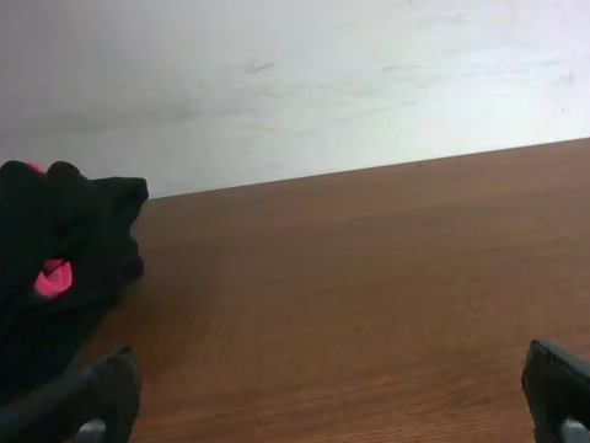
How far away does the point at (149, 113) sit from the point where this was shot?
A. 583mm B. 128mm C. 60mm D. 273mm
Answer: A.
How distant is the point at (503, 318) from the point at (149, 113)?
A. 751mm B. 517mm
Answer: B.
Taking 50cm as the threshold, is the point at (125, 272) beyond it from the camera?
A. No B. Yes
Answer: A.
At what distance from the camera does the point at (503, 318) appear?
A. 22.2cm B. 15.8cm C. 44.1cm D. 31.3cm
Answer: D.
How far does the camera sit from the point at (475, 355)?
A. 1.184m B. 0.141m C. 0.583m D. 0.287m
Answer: D.
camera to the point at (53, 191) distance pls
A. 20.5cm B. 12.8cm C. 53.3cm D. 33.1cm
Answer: D.
